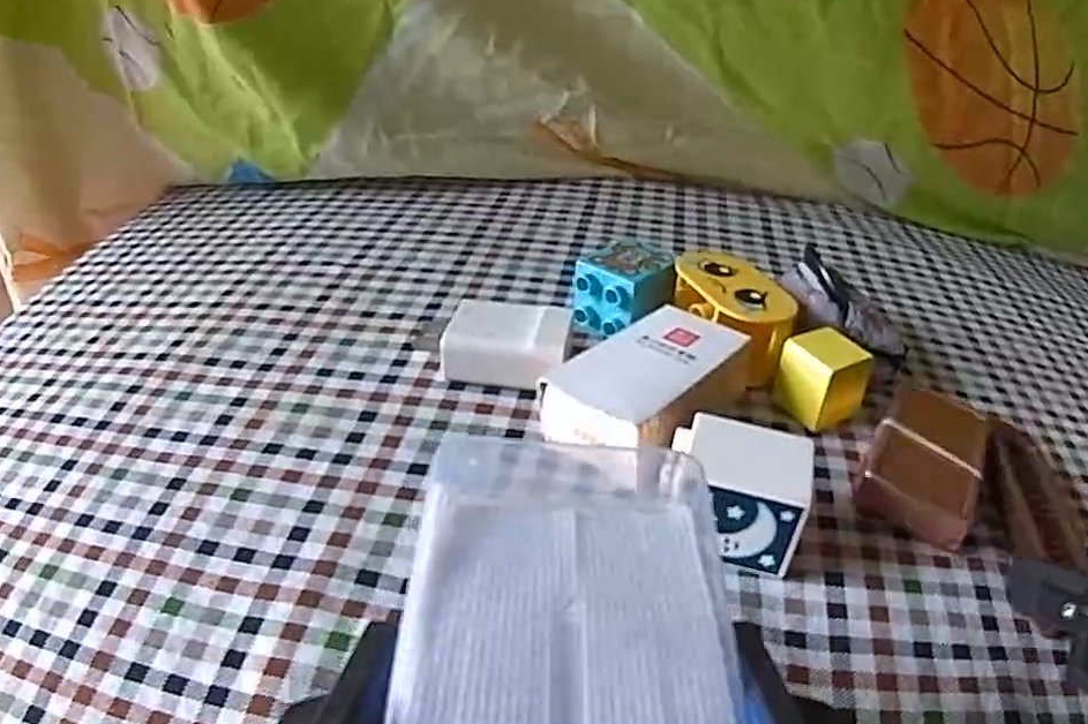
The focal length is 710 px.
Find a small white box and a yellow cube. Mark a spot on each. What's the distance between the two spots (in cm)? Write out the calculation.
Small white box: pixel (505, 345), depth ≈ 26.3 cm
Yellow cube: pixel (825, 371), depth ≈ 24.8 cm
Offset across the image ≈ 11.9 cm
Depth offset = 26.3 - 24.8 = 1.5 cm
Straight-line distance = sqrt(offset across the image^2 + depth offset^2) = sqrt(11.9^2 + 1.5^2) = 12.0 cm
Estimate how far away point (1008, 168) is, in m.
0.39
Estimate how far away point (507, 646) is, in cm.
10.7
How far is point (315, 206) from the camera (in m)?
0.42
